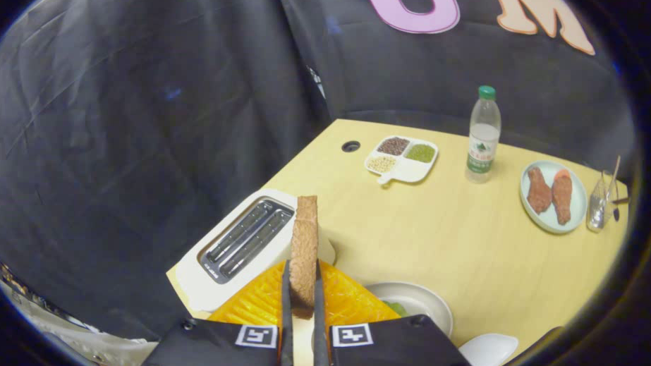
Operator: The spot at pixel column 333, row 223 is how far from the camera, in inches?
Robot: about 17.4 inches
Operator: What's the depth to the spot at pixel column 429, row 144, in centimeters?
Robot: about 52.1 centimeters
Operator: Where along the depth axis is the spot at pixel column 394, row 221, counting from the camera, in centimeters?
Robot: about 41.0 centimeters
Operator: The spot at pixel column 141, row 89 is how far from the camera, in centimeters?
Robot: about 44.4 centimeters
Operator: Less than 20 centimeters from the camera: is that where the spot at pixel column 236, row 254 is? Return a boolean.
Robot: false
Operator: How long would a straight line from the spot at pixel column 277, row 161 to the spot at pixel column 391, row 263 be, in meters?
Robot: about 0.630 meters
